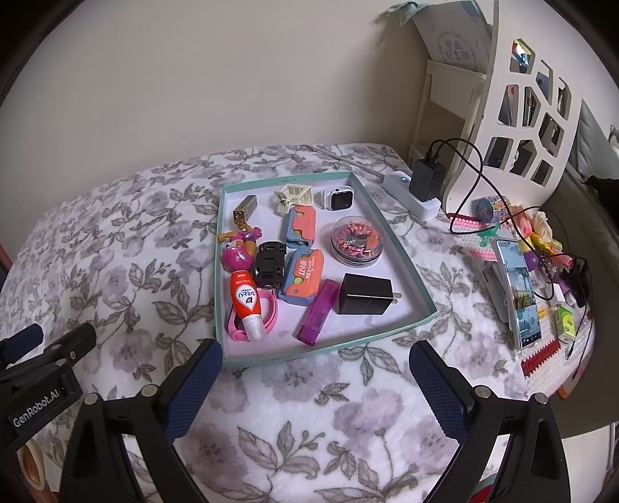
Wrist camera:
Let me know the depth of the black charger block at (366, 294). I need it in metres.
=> Approximately 0.230 m.
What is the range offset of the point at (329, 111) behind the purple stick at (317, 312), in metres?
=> Approximately 0.241 m.
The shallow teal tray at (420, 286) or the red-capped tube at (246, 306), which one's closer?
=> The red-capped tube.
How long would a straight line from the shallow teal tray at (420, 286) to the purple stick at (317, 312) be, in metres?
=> Approximately 0.123 m.
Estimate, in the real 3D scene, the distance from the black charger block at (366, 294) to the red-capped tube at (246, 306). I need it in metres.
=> Approximately 0.116 m.
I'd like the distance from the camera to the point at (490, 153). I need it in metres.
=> Approximately 0.320 m.
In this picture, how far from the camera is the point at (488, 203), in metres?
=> Approximately 0.359 m.
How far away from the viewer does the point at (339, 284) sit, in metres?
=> Approximately 0.271 m.
